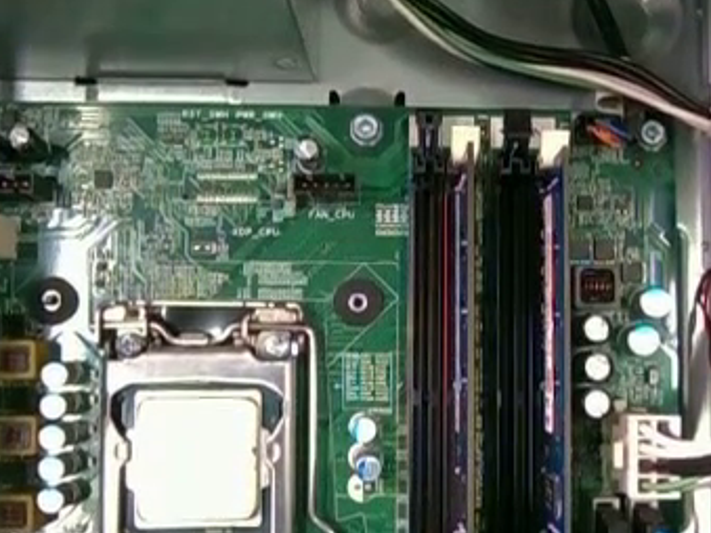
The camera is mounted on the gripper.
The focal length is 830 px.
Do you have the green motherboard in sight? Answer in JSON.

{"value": true}

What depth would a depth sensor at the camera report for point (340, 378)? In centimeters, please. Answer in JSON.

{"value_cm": 20.6}

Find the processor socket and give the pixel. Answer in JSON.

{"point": [194, 460]}

